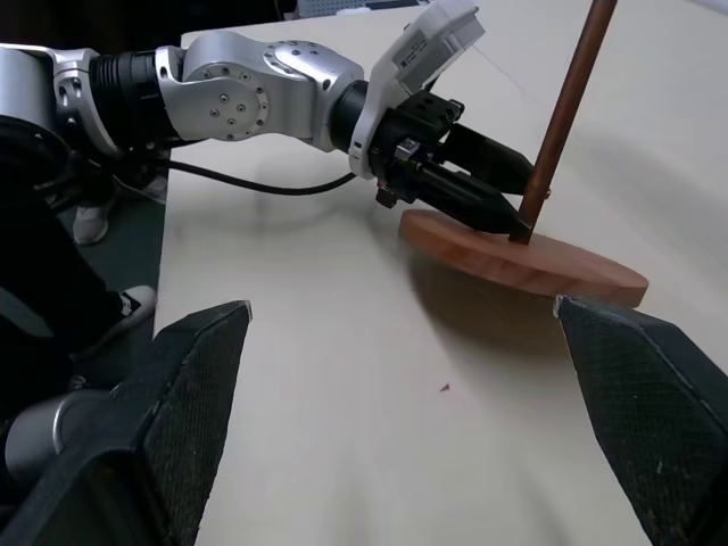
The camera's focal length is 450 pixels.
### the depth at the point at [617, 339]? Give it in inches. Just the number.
3

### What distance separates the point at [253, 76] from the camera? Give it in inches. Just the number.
10

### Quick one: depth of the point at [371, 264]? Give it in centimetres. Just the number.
31

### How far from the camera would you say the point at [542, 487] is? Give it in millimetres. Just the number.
208

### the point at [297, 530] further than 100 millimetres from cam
yep

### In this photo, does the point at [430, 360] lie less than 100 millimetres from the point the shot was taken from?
nope

